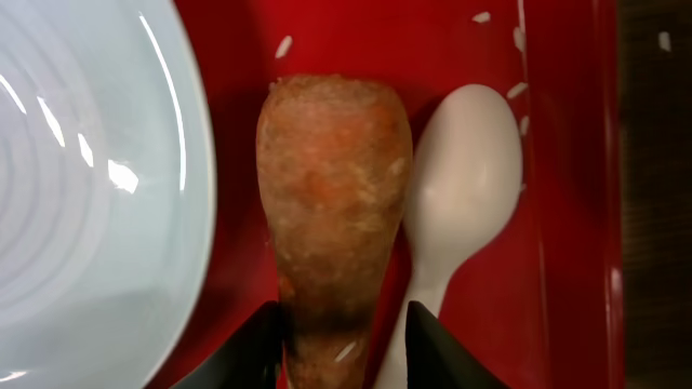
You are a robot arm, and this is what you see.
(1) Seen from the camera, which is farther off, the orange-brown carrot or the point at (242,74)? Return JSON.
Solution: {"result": "point at (242,74)"}
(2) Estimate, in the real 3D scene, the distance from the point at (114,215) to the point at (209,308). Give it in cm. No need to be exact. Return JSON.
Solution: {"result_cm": 4}
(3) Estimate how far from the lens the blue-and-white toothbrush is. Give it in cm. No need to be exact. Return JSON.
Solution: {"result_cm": null}
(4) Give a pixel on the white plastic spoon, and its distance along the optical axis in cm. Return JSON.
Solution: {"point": [460, 162], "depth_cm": 9}
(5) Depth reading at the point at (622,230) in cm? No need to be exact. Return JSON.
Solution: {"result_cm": 12}
